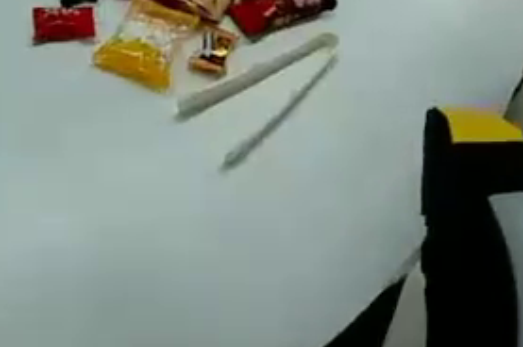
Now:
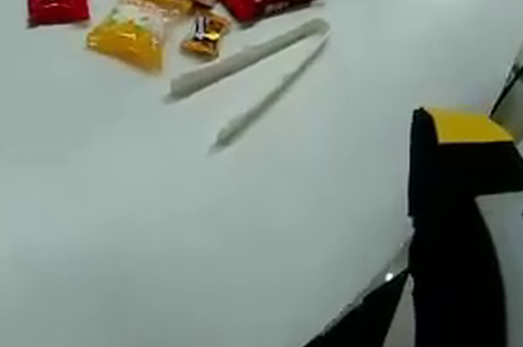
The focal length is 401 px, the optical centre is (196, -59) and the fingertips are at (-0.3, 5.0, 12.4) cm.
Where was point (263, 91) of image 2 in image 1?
[271, 110]
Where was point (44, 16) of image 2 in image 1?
[49, 33]
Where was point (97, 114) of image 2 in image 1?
[103, 134]
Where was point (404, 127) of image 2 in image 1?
[416, 131]
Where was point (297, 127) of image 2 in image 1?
[304, 146]
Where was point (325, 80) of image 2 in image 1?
[333, 96]
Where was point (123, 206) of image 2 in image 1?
[130, 227]
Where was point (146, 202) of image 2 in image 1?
[153, 224]
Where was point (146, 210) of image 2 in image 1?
[153, 231]
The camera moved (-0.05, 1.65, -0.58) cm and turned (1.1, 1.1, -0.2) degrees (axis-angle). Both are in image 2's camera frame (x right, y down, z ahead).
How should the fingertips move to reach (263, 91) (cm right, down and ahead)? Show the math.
In image 1: (271, 110)
Lens distortion: too large to triangulate
Depth by eye ~ 25.1 cm
Right of the camera ~ 4.5 cm
Down from the camera ~ 10.0 cm
From the fingertips = (right, down, depth) - fingertips = (4.5, 10.0, 25.1) - (-0.3, 5.0, 12.4) = (4.8, 5.0, 12.7) cm
Would the fingertips close on that exact spot? no
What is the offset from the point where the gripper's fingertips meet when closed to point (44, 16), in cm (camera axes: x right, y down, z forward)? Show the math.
In image 1: (49, 33)
Lens distortion: too large to triangulate
Depth by eye ~ 26.3 cm
Right of the camera ~ -10.7 cm
Down from the camera ~ 5.2 cm
From the fingertips = (right, down, depth) - fingertips = (-10.7, 5.2, 26.3) - (-0.3, 5.0, 12.4) = (-10.4, 0.2, 13.9) cm
Would the fingertips close on that exact spot? no
